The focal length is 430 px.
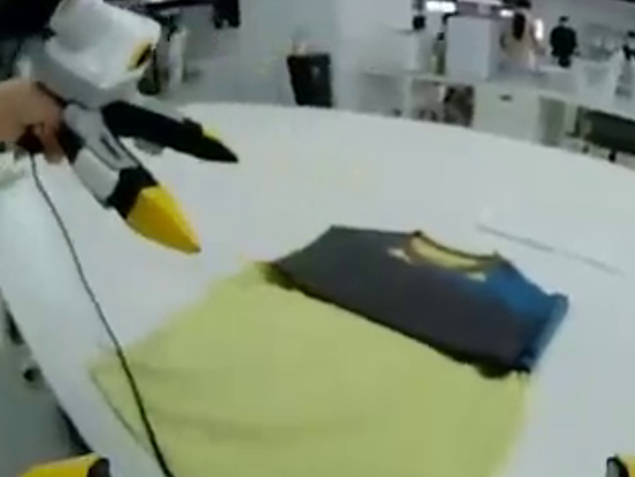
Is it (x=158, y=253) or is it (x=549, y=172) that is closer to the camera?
(x=158, y=253)

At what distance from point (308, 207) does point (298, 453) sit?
469mm

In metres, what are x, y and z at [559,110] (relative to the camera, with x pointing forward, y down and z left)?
(2.492, -0.913, -1.610)

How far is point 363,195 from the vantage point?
2.465 feet

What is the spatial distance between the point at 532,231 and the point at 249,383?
1.563 ft

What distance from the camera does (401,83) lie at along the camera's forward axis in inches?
126.74

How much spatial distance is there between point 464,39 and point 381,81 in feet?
3.022

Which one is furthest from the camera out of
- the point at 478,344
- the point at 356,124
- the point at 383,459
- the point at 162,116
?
the point at 356,124

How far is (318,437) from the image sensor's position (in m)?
0.310

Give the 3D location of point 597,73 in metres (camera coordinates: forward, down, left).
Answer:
(1.858, -0.948, -1.494)

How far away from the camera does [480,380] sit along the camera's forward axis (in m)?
0.346

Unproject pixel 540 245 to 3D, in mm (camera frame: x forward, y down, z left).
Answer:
(559, 6, -321)

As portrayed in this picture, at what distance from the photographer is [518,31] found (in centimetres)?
375.2

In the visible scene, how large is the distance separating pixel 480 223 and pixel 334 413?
1.372 ft

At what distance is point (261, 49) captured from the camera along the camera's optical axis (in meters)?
3.222

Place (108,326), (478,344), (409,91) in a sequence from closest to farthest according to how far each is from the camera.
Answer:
(478,344), (108,326), (409,91)

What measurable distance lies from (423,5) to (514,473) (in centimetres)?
610.5

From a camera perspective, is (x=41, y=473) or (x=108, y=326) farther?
(x=108, y=326)

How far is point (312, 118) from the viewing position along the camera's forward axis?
1369 millimetres

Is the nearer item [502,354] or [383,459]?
[383,459]

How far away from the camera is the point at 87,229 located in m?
0.713

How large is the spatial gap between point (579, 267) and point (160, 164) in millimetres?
954

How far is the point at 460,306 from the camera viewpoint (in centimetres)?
43.8
